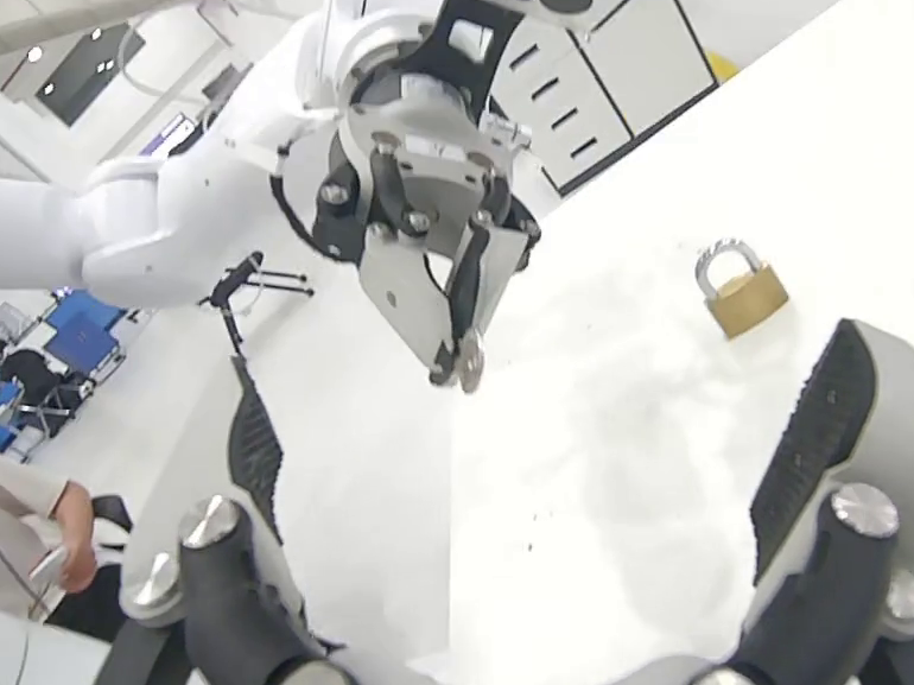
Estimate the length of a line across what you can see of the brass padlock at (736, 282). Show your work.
Actual size ≈ 4.3 cm
Edges: (705, 304), (768, 262)
Size in the image = √((768 − 705)² + (304 − 262)²) = 76 px
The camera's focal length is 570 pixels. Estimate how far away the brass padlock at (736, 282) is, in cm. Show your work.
Depth = focal length × actual size / size in the image = 570 × 4.3 / 76 = 32.2 cm
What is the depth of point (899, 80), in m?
0.406
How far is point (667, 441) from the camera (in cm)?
33.0
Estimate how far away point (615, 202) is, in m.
0.566
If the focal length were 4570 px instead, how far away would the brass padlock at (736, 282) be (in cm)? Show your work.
Depth = focal length × actual size / size in the image = 4570 × 4.3 / 76 = 258.6 cm
